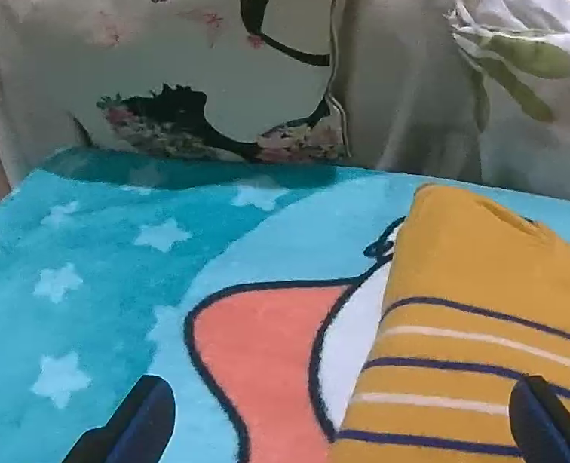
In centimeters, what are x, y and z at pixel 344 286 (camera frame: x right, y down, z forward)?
(4.6, 4.3, 35.7)

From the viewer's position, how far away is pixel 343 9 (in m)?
0.41

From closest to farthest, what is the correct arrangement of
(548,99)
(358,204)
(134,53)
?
(548,99)
(134,53)
(358,204)

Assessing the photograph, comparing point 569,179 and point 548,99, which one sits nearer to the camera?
point 548,99

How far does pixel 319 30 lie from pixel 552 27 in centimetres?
19.6

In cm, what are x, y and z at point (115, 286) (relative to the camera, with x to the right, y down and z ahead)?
(-15.2, 4.7, 39.2)

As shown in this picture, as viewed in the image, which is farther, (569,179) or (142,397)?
(569,179)

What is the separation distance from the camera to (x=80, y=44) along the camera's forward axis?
385 millimetres

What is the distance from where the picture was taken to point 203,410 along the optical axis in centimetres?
29.2

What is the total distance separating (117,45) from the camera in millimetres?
375

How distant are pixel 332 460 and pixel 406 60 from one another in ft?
1.20

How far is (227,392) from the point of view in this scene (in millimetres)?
300

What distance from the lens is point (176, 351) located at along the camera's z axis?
1.091 ft

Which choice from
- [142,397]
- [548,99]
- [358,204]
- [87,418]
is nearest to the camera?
[142,397]

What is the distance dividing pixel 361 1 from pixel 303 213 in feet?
0.70

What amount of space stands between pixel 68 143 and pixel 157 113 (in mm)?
279

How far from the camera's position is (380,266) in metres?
0.37

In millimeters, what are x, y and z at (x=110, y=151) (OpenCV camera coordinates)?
(-235, -108, 584)

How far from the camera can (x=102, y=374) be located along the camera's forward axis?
0.32 meters

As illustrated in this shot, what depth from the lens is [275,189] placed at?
1.519 feet

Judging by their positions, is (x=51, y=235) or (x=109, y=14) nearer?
(x=109, y=14)

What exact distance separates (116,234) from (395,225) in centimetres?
27.3

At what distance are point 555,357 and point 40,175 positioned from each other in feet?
2.04
